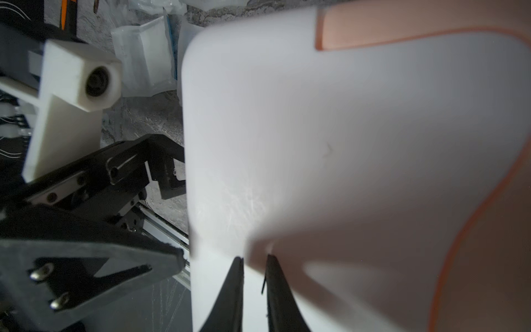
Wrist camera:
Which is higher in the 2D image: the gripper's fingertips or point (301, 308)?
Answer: the gripper's fingertips
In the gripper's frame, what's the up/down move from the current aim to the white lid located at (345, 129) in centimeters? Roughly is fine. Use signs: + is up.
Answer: +7
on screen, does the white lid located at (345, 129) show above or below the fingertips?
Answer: above
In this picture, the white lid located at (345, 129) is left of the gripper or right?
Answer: right
